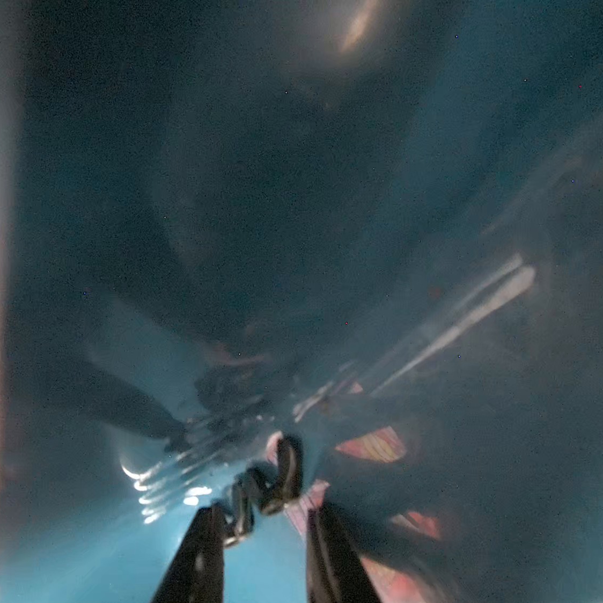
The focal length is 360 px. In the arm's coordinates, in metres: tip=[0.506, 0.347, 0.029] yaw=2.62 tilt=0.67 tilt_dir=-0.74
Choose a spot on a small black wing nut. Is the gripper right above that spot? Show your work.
Small black wing nut: pixel (260, 481)
Spot straight below the gripper: (293, 505)
Error right in the picture ≈ -0.011 m
Error up in the picture ≈ 0.002 m
Picture right, in the arm's axes = (cos(yaw), sin(yaw)) = (cos(2.62), sin(2.62)) = (-0.867, 0.498)
Picture up, in the arm's axes = (-sin(yaw), cos(yaw)) = (-0.498, -0.867)
Move = error right · picture right + error up · picture up = -0.011 · (-0.867, 0.498) + 0.002 · (-0.498, -0.867) = (0.009, -0.007) m
Target = tip + move = (0.506, 0.347) + (0.009, -0.007) = (0.515, 0.340) m
Distance to move = √(0.009² + (-0.007)²) = 0.011 m
Lined up (within 0.02 m)? 0.011 < 0.02, so yes
